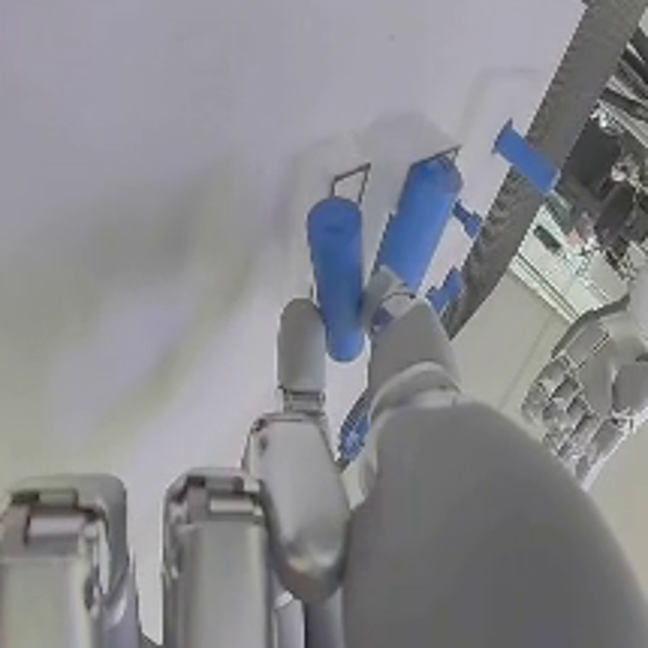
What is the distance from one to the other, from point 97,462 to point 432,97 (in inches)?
6.66

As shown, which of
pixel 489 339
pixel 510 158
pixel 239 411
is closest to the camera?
pixel 239 411

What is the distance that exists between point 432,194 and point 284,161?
57mm

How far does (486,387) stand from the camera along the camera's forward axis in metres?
1.139

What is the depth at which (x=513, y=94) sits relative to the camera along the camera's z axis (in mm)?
228

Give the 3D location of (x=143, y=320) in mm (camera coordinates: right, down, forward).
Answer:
(-51, -2, 110)

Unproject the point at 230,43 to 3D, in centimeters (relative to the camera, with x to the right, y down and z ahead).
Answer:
(-2.2, -5.2, 8.7)

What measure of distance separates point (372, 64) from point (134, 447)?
129 millimetres

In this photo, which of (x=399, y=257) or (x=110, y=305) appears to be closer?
(x=110, y=305)

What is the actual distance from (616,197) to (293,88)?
184.7cm

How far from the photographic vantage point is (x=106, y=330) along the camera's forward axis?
10.1 cm

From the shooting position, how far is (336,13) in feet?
0.340

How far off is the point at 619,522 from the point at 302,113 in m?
1.229

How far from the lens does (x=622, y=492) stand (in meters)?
0.898

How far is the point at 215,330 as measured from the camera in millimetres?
138

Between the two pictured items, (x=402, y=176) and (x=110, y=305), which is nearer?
(x=110, y=305)

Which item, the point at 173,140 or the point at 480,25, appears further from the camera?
the point at 480,25

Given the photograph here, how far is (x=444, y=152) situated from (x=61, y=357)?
0.144m

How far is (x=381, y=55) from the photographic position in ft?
0.414

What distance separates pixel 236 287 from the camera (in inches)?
5.33

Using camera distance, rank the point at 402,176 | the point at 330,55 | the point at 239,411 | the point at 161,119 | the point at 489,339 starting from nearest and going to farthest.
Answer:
the point at 161,119 → the point at 330,55 → the point at 402,176 → the point at 239,411 → the point at 489,339

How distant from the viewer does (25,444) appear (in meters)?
0.094

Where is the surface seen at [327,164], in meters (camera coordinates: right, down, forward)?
(0.000, -0.043, 0.135)
